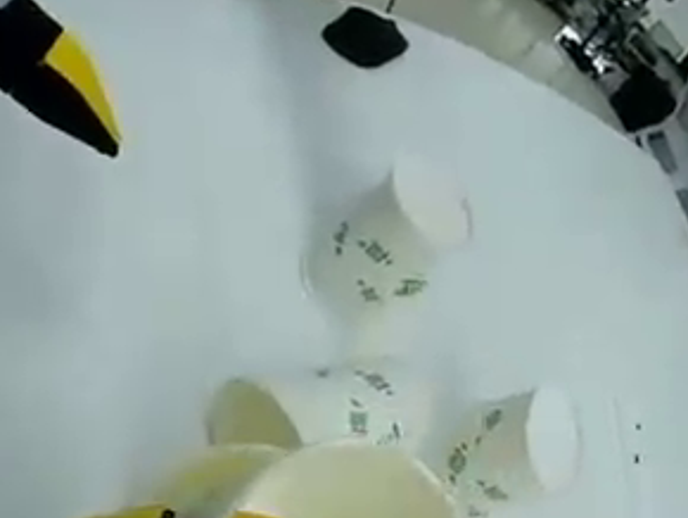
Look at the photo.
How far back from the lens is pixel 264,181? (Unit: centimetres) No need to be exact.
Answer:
31 cm
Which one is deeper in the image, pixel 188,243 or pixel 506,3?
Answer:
pixel 506,3
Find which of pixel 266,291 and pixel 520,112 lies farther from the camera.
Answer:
pixel 520,112
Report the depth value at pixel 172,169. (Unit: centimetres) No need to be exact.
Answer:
28 cm
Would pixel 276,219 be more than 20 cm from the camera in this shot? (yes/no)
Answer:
yes
